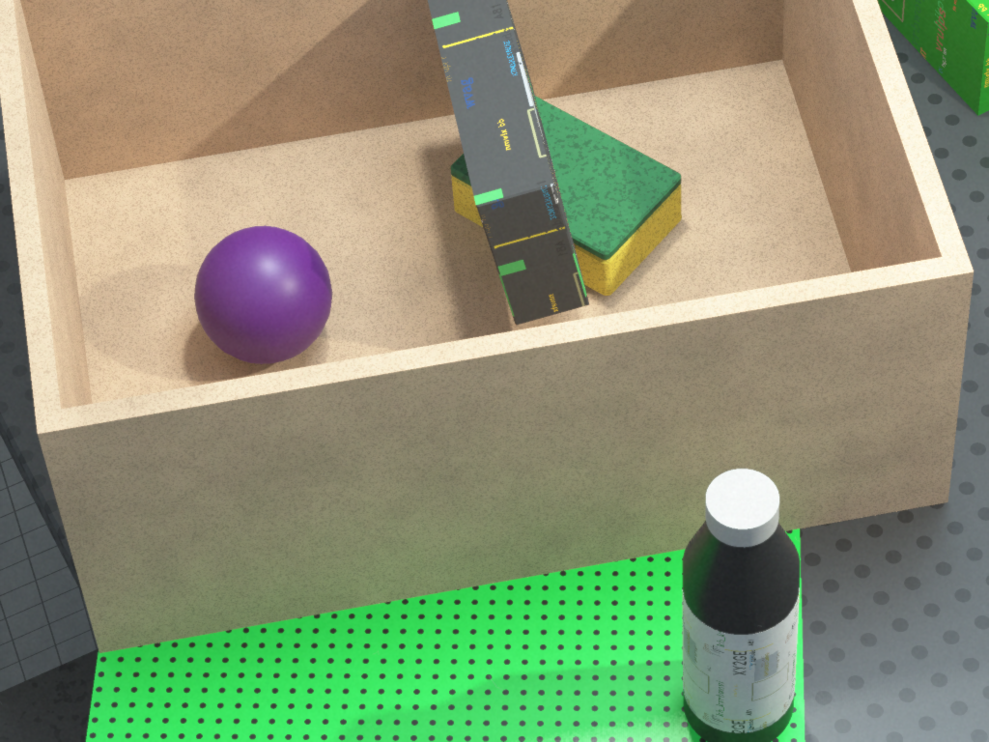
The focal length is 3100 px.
Nearer to camera: point (147, 146), or the bottle at (740, 613)? -> the bottle at (740, 613)
camera to point (483, 382) distance pls
I need it in cm. -> 132 cm
Say how far the ball at (263, 295) is from the box at (508, 157). I need it in cm. -> 14 cm
Guess how far point (317, 329) is from the lens. I need it in cm. -> 149 cm
Tell me if the ball at (263, 295) is nearer to the camera than 230 cm. Return a boolean. -> true
Compute the depth of point (499, 613) in camera coordinates. I need it in cm. -> 143 cm
Compute the depth of the box at (508, 157) in camera coordinates. I need it in cm. -> 143 cm
What depth does the camera see point (504, 193) at (cm)? -> 141 cm
